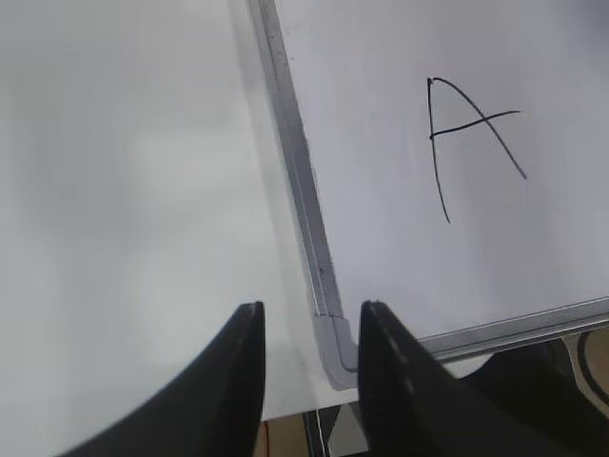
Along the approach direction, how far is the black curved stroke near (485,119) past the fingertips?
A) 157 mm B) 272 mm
B
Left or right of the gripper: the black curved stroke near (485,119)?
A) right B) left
A
